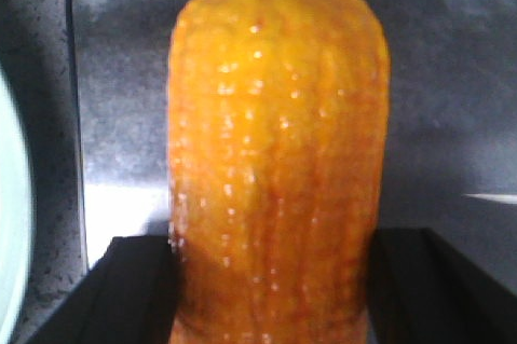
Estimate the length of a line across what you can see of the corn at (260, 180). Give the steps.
True size ~ 4.2 cm
Edges: (171, 180), (379, 180)
Size in pixels = 379 - 171 = 208 px
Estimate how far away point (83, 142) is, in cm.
14.9
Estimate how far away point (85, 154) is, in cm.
14.9
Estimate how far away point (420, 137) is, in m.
0.142
